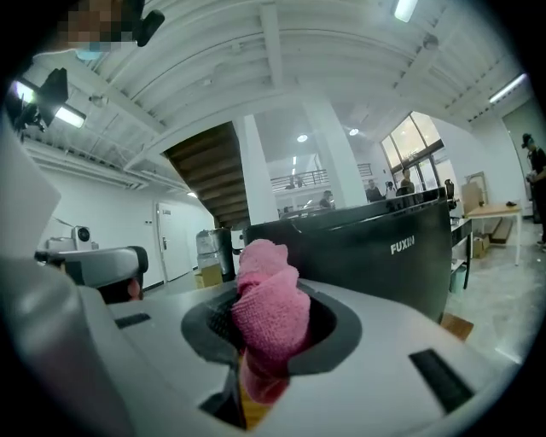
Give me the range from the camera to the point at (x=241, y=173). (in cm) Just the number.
230.6
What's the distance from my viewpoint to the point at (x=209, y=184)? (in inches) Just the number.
93.6
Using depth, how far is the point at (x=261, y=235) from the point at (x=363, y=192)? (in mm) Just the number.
1152
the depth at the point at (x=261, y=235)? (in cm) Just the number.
15.8
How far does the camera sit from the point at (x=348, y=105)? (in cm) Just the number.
349.7
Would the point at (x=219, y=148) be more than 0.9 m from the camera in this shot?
yes
